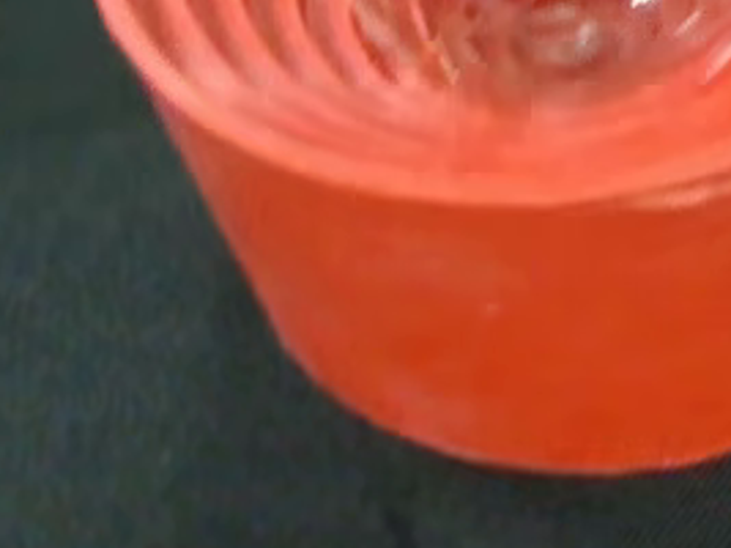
The camera is separated from point x=97, y=239 by 0.213 meters.
Seen from the camera, point x=308, y=393 lies at a depth of 0.193 meters.
The estimated distance from point x=39, y=23 to point x=442, y=58 is 0.087 meters.
distance from point x=425, y=278 to point x=603, y=472 is roughly 0.038 meters
The depth at point x=425, y=278 is 0.153 meters.
